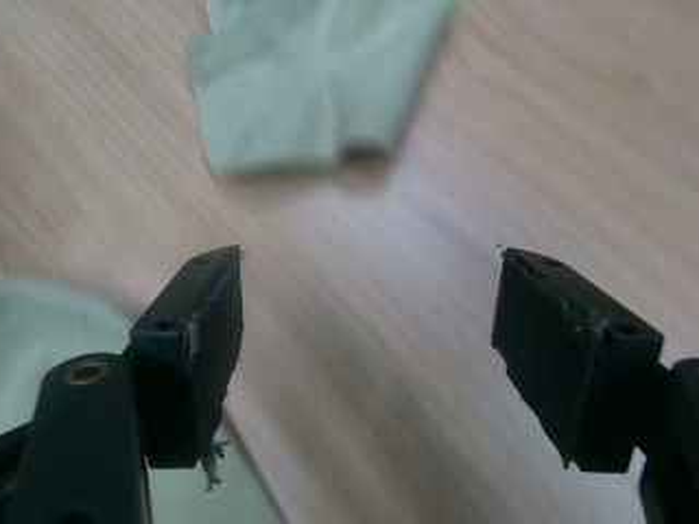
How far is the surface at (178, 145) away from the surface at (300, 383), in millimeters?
roughly 101 millimeters
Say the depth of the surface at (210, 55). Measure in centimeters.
roughly 19.2 centimeters
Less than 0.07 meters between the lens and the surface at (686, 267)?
no
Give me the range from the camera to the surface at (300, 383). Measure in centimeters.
roughly 15.1 centimeters
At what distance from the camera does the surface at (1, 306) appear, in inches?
roughly 5.7 inches
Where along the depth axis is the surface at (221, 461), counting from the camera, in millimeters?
roughly 142 millimeters
